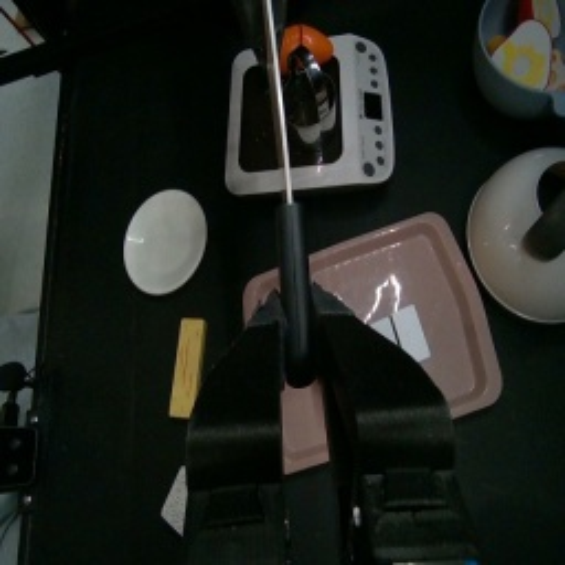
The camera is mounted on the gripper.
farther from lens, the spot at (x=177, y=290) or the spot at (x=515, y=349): the spot at (x=177, y=290)
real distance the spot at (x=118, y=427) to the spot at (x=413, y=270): 365 mm
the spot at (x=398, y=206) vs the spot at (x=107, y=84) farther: the spot at (x=107, y=84)
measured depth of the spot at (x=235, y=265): 428 mm
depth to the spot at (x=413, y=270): 386 mm
